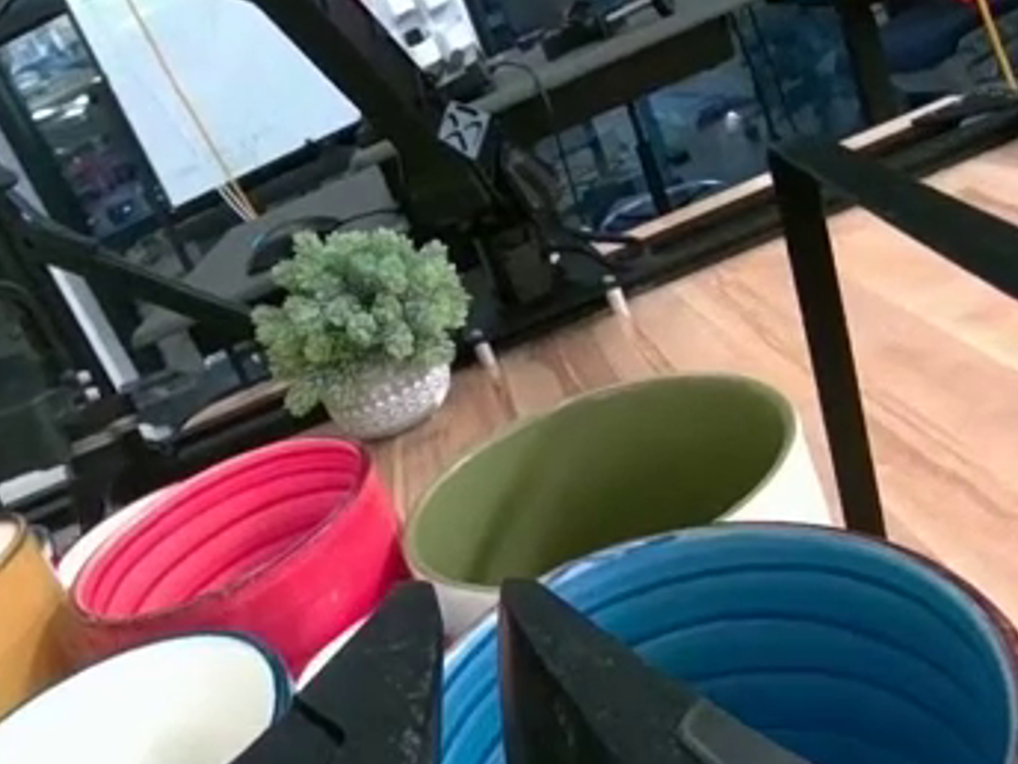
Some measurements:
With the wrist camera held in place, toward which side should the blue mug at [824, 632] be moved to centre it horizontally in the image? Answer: left
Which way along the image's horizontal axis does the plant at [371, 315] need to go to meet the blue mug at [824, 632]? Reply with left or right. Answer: right
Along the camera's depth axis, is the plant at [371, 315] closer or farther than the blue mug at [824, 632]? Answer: farther
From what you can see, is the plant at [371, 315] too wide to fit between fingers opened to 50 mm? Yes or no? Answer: Yes
